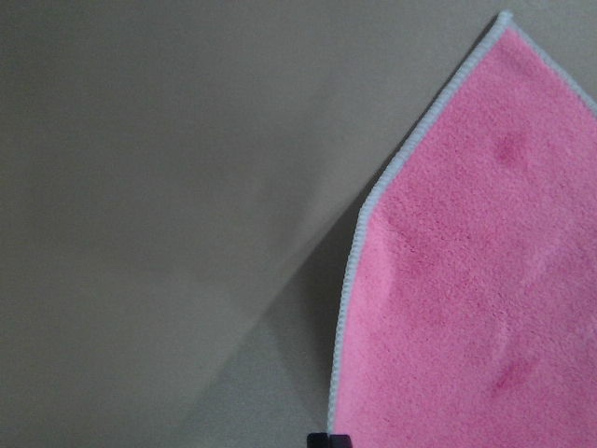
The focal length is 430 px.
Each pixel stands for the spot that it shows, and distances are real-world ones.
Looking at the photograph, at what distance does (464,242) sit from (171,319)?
15.6 centimetres

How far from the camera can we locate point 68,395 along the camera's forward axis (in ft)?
0.683

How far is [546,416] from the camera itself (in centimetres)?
25.4

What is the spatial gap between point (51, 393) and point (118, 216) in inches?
3.61

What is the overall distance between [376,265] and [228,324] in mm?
82

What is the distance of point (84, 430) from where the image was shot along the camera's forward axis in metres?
0.212

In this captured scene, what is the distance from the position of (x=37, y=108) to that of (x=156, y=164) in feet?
0.180

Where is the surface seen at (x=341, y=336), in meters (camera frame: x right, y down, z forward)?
(0.023, 0.058, 0.226)

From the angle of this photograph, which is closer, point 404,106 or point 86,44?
point 86,44

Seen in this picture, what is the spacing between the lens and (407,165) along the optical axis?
224mm

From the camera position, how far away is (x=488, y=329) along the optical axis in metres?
0.237

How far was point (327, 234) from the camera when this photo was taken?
22.2 cm

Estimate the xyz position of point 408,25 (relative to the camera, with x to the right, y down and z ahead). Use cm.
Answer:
(5.5, -10.0, 21.5)

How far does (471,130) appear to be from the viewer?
22.9cm

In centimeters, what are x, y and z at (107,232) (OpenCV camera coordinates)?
(-8.9, 0.3, 20.2)

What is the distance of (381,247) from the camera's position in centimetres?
22.5

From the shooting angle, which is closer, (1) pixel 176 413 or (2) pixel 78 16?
(2) pixel 78 16

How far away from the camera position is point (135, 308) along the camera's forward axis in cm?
20.9

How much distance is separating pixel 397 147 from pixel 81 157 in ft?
0.498

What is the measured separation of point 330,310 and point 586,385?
0.166 metres

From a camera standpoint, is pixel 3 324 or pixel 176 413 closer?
pixel 3 324
